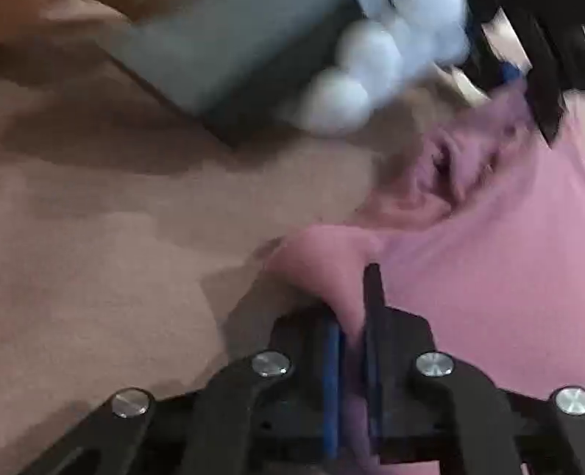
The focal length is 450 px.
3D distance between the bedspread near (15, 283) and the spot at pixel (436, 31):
13.4 cm.
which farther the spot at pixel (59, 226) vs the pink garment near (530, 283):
The pink garment near (530, 283).
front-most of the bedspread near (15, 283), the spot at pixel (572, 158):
The bedspread near (15, 283).
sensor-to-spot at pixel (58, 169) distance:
10.8 cm.
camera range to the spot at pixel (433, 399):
7.5 cm.
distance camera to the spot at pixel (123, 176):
11.6 cm.
